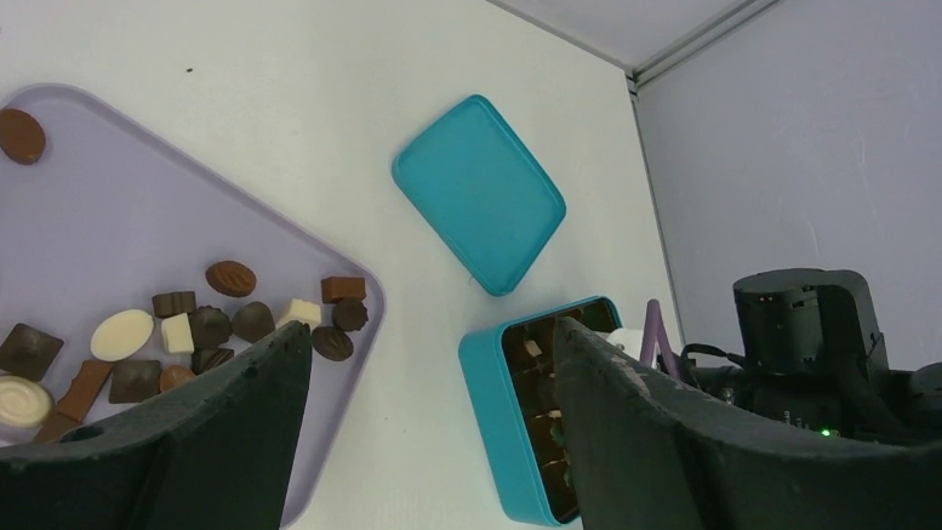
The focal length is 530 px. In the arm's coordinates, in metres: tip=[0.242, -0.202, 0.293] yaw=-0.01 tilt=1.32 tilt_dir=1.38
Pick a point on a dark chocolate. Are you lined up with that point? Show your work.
Dark chocolate: at (135, 372)
Where the gripper would land if lowered straight down: (205, 414)
Error right in the image ≈ -0.050 m
Error up in the image ≈ 0.021 m
Image right, in the arm's axes = (cos(yaw), sin(yaw)) = (cos(-0.01), sin(-0.01)) = (1.000, -0.010)
Image up, in the arm's axes = (-sin(yaw), cos(yaw)) = (0.010, 1.000)
Move = error right × image right + error up × image up = -0.050 × (1.000, -0.010) + 0.021 × (0.010, 1.000) = (-0.050, 0.022) m
Target = tip + move = (0.242, -0.202) + (-0.050, 0.022) = (0.192, -0.180) m
Length of the move = √((-0.050)² + 0.022²) = 0.055 m
Lined up (within 0.02 m)? 0.055 ≥ 0.02, so no
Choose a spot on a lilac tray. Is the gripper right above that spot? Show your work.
Lilac tray: at (98, 229)
Where the gripper would land if lowered straight down: (205, 414)
Error right in the image ≈ -0.088 m
Error up in the image ≈ 0.117 m
Image right, in the arm's axes = (cos(yaw), sin(yaw)) = (cos(-0.01), sin(-0.01)) = (1.000, -0.010)
Image up, in the arm's axes = (-sin(yaw), cos(yaw)) = (0.010, 1.000)
Move = error right × image right + error up × image up = -0.088 × (1.000, -0.010) + 0.117 × (0.010, 1.000) = (-0.087, 0.118) m
Target = tip + move = (0.242, -0.202) + (-0.087, 0.118) = (0.155, -0.084) m
Length of the move = √((-0.087)² + 0.118²) = 0.147 m
Lined up (within 0.02 m)? 0.147 ≥ 0.02, so no
